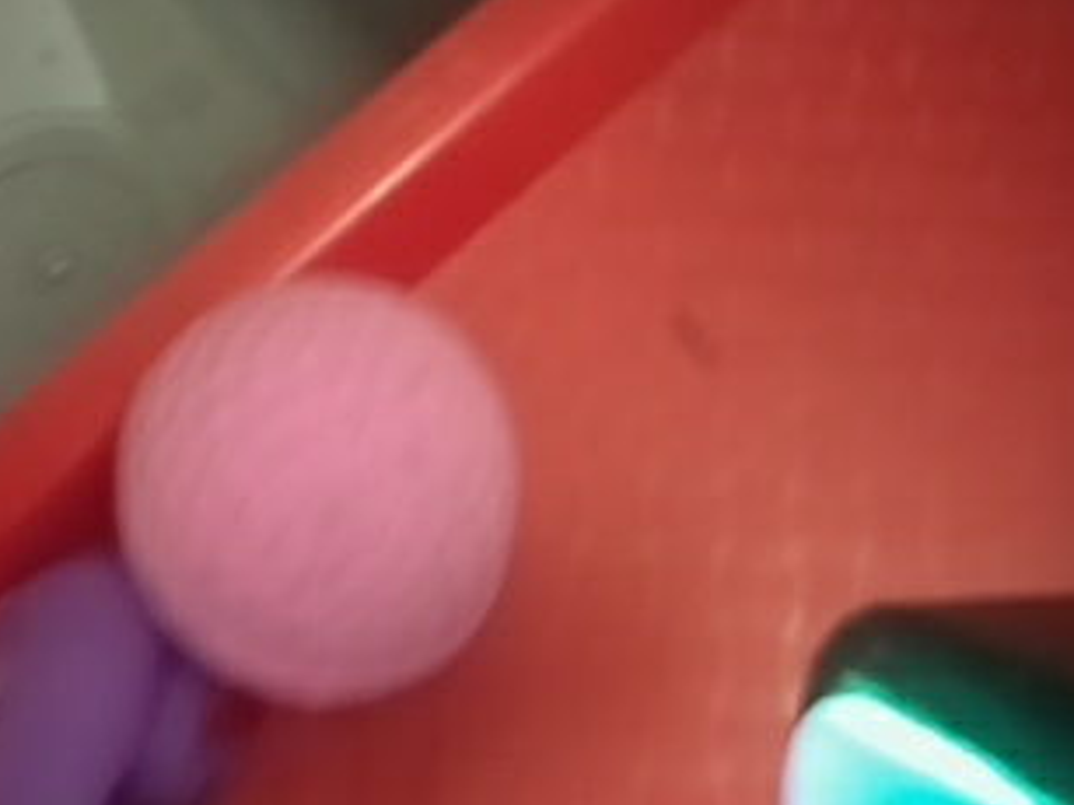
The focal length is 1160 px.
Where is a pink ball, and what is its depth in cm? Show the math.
Pixel: (316, 453)
Edge pixels: (318, 278), (318, 705)
Size in pixels = 705 − 278 = 427 px
Actual size ≈ 4.1 cm
Distance from the camera = focal length × actual size ÷ size in pixels = 1160 × 4.1 ÷ 427 = 11.1 cm
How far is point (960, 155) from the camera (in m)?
0.142
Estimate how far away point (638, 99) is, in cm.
14.4
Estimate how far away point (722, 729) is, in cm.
12.8
